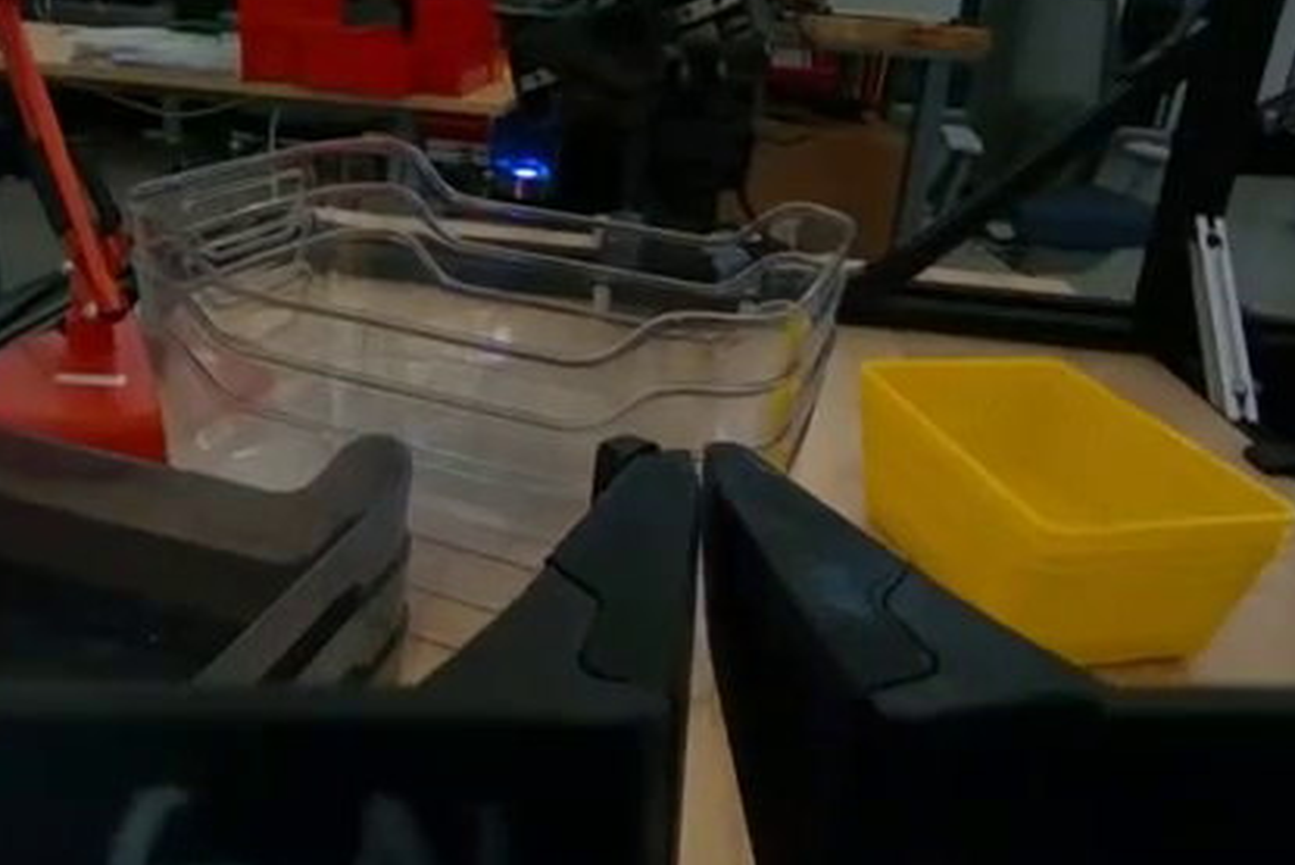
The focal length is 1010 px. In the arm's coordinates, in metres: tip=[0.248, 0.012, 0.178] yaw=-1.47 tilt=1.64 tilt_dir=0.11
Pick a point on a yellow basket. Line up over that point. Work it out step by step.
Yellow basket: at (1018, 519)
Where the gripper would land: below the image
Gap right in the image ≈ 0.148 m
Gap up in the image ≈ 0.239 m
Image right, in the arm's axes = (cos(yaw), sin(yaw)) = (cos(-1.47), sin(-1.47)) = (0.101, -0.995)
Image up, in the arm's axes = (-sin(yaw), cos(yaw)) = (0.995, 0.101)
Move = gap right · image right + gap up · image up = 0.148 · (0.101, -0.995) + 0.239 · (0.995, 0.101) = (0.253, -0.123) m
Target = tip + move = (0.248, 0.012) + (0.253, -0.123) = (0.501, -0.111) m
Distance to move = √(0.253² + (-0.123)²) = 0.281 m
Lined up already (within 0.02 m)? 0.281 ≥ 0.02, so no
